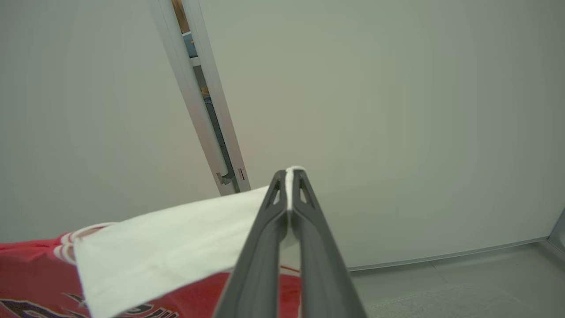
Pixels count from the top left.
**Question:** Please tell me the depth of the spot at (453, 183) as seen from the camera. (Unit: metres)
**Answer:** 0.603 m

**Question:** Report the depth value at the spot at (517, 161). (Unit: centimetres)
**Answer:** 58.0 cm

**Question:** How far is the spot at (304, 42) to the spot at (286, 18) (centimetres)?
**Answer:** 5.7 cm

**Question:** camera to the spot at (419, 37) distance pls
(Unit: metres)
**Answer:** 0.457 m

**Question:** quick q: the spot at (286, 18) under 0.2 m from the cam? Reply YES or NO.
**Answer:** NO

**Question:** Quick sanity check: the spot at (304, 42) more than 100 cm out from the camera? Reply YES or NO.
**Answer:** NO

